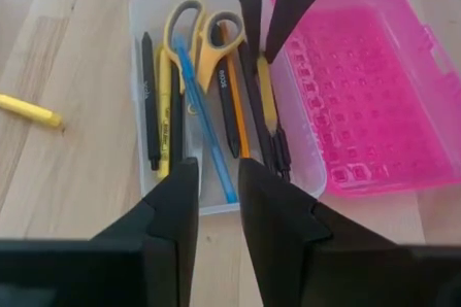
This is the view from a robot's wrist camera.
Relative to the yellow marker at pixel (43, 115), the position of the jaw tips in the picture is lower.
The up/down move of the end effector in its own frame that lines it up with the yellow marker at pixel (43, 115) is 3.9 centimeters down.
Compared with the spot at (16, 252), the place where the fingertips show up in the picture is higher.
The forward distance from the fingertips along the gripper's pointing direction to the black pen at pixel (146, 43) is 23.2 centimeters.
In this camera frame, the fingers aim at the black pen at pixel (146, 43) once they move up.
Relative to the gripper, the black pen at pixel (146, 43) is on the left.
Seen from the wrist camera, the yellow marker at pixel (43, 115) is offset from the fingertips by 13.0 centimeters left.
